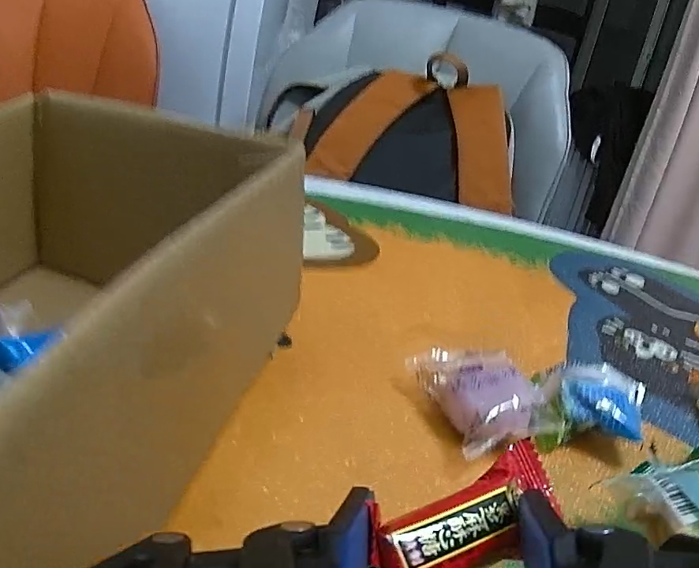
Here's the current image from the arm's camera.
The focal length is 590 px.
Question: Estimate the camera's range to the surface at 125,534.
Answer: 5.5 inches

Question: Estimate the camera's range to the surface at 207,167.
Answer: 9.9 inches

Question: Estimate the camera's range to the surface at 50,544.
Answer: 4.3 inches

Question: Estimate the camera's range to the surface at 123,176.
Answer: 10.4 inches

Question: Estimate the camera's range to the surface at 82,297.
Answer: 11.2 inches

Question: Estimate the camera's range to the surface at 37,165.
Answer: 10.9 inches

